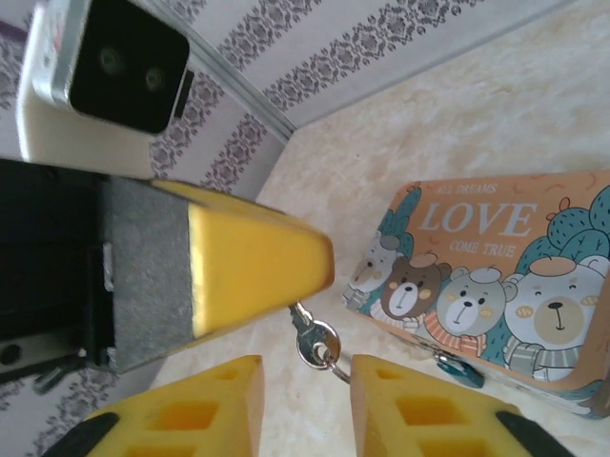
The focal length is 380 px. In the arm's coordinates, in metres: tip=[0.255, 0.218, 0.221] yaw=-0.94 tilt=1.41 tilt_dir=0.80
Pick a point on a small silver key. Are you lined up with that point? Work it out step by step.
Small silver key: at (315, 341)
Spot straight below the gripper: below the image
Error right in the image: about -0.005 m
Error up in the image: about 0.016 m
Image right, in the arm's axes = (cos(yaw), sin(yaw)) = (cos(-0.94), sin(-0.94)) = (0.590, -0.808)
Image up, in the arm's axes = (-sin(yaw), cos(yaw)) = (0.808, 0.590)
Move = error right * image right + error up * image up = -0.005 * (0.590, -0.808) + 0.016 * (0.808, 0.590) = (0.010, 0.013) m
New position = tip + move = (0.255, 0.218) + (0.010, 0.013) = (0.265, 0.231) m
Length of the move = sqrt(0.010^2 + 0.013^2) = 0.016 m
Lined up (within 0.02 m)? 0.016 < 0.02, so yes
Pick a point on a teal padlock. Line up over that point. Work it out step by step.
Teal padlock: at (459, 369)
Spot straight below the gripper: below the image
Error right in the image: about -0.028 m
Error up in the image: about 0.089 m
Image right, in the arm's axes = (cos(yaw), sin(yaw)) = (cos(-0.94), sin(-0.94)) = (0.590, -0.808)
Image up, in the arm's axes = (-sin(yaw), cos(yaw)) = (0.808, 0.590)
Move = error right * image right + error up * image up = -0.028 * (0.590, -0.808) + 0.089 * (0.808, 0.590) = (0.055, 0.075) m
New position = tip + move = (0.255, 0.218) + (0.055, 0.075) = (0.310, 0.293) m
Length of the move = sqrt(0.055^2 + 0.075^2) = 0.093 m
Already lined up (within 0.02 m)? 0.093 >= 0.02, so no
